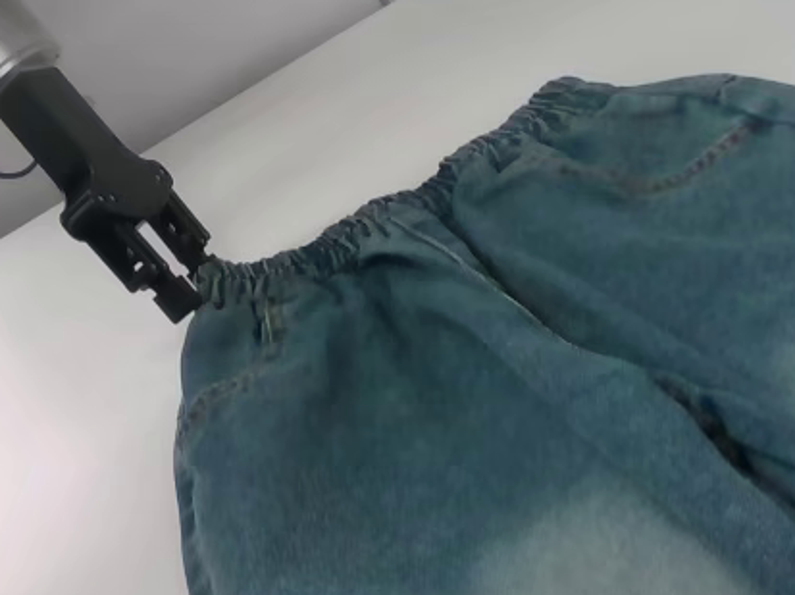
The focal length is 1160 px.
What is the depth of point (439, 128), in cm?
68.2
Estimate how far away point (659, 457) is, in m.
0.378
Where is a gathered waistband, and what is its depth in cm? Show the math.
Pixel: (564, 101)
Endpoints: (208, 302), (615, 87)
Apparent size = √((615 − 208)² + (302 − 87)²) = 460 px
Real size ≈ 23.6 cm
Distance = focal length × real size / apparent size = 1160 × 23.6 / 460 = 59.5 cm
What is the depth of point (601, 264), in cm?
49.5
